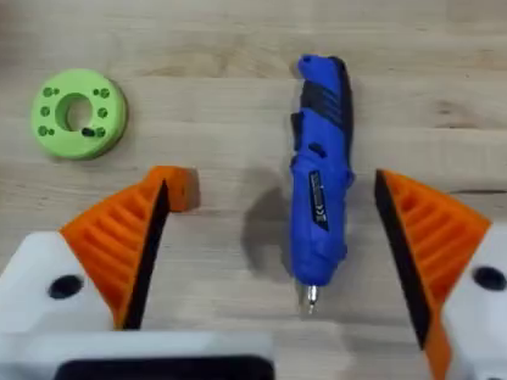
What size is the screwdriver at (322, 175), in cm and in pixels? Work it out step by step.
Real size: about 19.8 cm
Edge pixels: (322, 57), (322, 286)
Size in the image = 286 - 57 = 229 px
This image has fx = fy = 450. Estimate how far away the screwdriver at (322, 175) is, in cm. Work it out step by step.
Depth = focal length * real size / size in the image = 450 * 19.8 / 229 = 38.9 cm
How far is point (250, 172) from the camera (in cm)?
42.3
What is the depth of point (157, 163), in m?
0.431
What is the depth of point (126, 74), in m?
0.446
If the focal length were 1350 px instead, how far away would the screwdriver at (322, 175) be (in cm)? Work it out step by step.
Depth = focal length * real size / size in the image = 1350 * 19.8 / 229 = 116.7 cm
